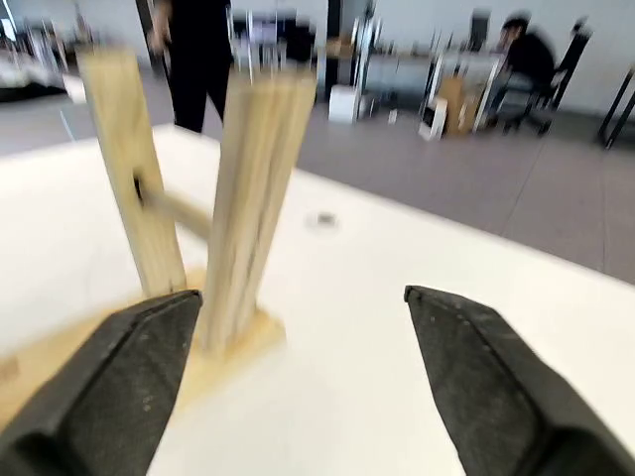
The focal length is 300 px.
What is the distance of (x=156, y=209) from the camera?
22.5cm

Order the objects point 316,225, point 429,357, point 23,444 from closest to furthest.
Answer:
point 23,444
point 429,357
point 316,225

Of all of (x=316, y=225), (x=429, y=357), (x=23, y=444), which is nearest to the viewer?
(x=23, y=444)

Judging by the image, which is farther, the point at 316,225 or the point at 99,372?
the point at 316,225

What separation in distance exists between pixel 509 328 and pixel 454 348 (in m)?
0.013

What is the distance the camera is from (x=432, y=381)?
0.086 m

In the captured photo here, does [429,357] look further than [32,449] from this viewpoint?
Yes

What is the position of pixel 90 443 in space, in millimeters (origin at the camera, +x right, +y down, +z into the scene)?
(-39, 32, 53)

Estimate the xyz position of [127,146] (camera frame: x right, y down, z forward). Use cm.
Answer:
(-12.3, -7.9, 20.1)

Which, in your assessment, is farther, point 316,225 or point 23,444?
point 316,225

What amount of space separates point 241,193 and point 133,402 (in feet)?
0.373

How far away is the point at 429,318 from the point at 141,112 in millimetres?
220

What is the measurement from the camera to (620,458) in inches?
1.69

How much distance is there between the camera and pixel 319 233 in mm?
455

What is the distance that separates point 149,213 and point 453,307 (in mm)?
230

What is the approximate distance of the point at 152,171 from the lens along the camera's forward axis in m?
0.219

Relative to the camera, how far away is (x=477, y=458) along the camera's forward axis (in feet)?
0.212

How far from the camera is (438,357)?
8.2 centimetres

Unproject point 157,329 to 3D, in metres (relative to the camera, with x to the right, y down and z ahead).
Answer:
(-0.038, 0.016, 0.074)

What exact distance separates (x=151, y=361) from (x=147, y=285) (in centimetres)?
21.7

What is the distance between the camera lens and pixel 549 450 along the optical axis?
0.050 meters

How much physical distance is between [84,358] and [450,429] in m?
0.084

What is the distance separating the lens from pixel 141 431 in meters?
0.067
